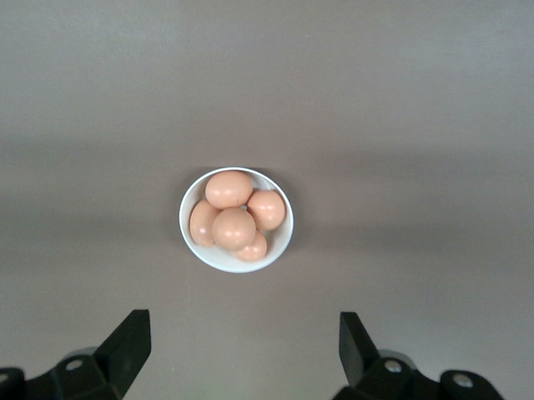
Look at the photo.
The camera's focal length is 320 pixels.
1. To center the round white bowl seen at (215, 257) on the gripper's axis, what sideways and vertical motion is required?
left 1.8 inches, down 1.0 inches
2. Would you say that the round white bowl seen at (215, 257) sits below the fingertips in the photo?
no
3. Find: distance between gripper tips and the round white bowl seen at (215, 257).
7.9 inches
